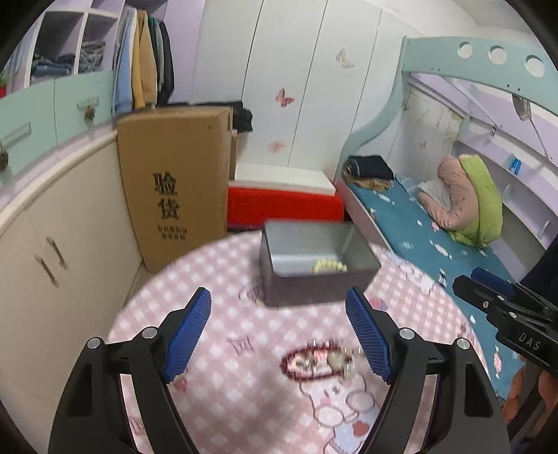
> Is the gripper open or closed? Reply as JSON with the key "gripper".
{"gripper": "open"}
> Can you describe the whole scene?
A table with a patterned cloth stands in a room, holding an open grey box and a few small items, with dark gripper fingers reaching in from the near side. Behind it are a tall brown cardboard box, cupboards and hanging clothes on the left, and a bed with cushions under a pale green frame on the right. White panels with butterfly decorations form the background.
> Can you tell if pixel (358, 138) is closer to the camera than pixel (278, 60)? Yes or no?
No
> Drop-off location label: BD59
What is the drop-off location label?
The drop-off location label is BD59.
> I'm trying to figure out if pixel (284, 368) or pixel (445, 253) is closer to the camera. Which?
Pixel (284, 368)
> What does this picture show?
A gripper with two dark fingers is held over a patterned tablecloth in a bedroom, with an open grey box and a small cluster of objects on the table.
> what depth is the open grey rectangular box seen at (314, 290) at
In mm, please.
251mm
